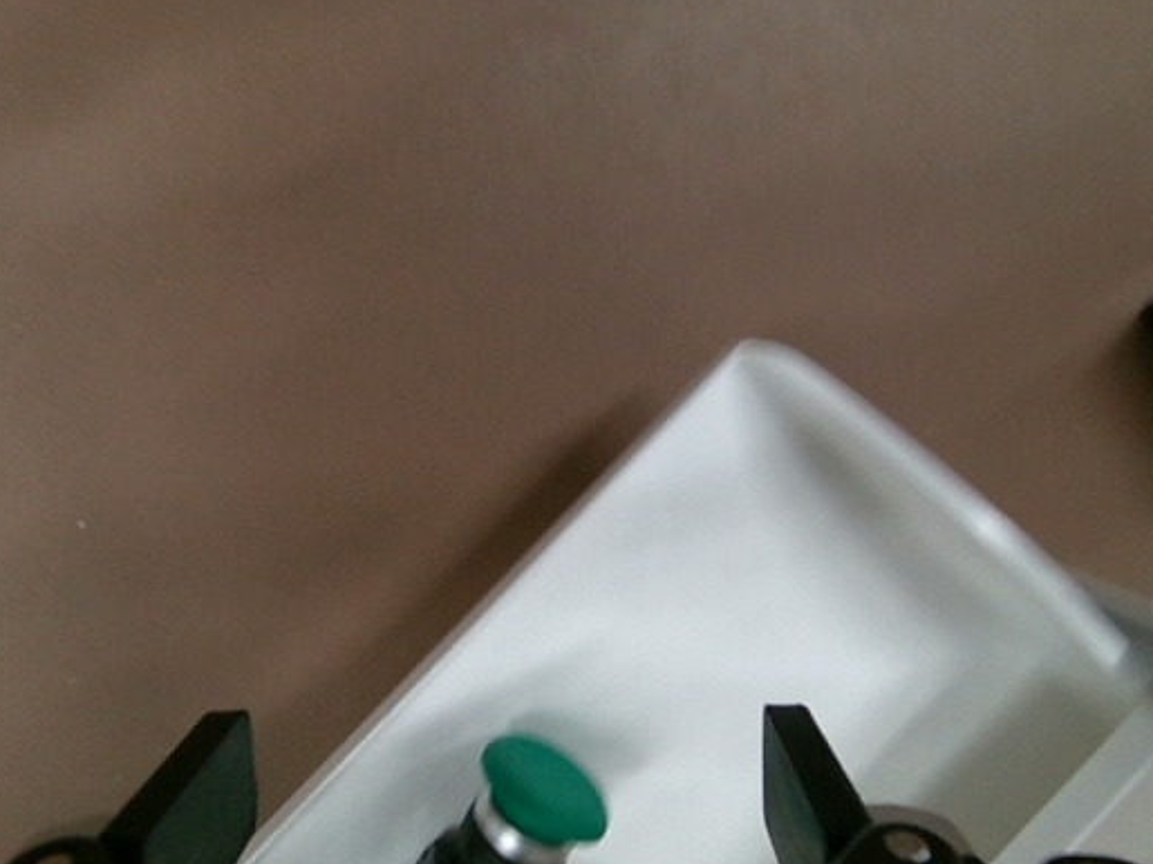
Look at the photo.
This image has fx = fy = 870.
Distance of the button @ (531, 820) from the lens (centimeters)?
Approx. 21.9 cm
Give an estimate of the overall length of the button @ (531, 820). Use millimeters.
Approx. 38 mm
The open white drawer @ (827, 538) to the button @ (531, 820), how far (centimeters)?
Approx. 11.6 cm
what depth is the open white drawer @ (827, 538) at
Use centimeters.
Approx. 25.8 cm
